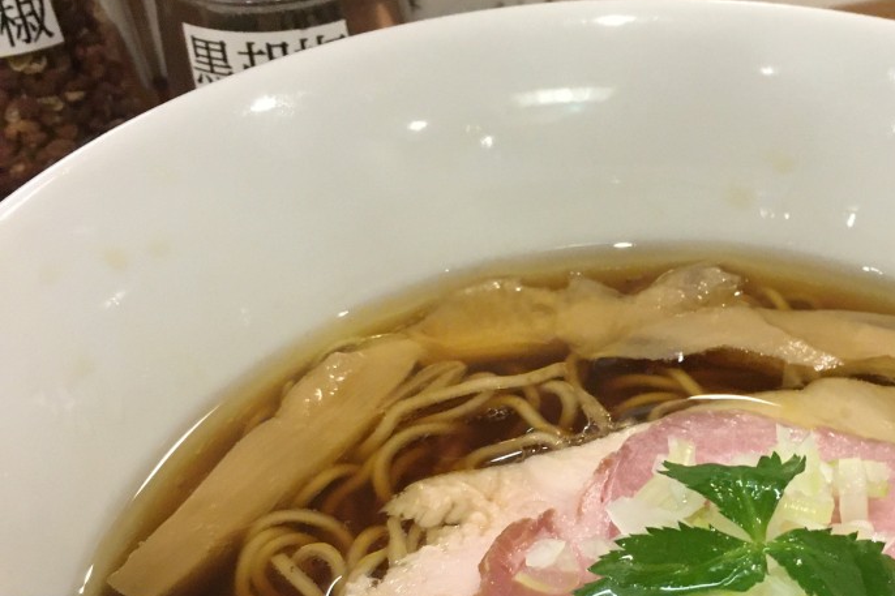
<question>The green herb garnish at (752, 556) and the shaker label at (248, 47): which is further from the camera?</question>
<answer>shaker label</answer>
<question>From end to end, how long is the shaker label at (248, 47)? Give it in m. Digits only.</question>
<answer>0.029</answer>
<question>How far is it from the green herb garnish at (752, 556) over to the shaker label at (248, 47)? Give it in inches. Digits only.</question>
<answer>5.6</answer>
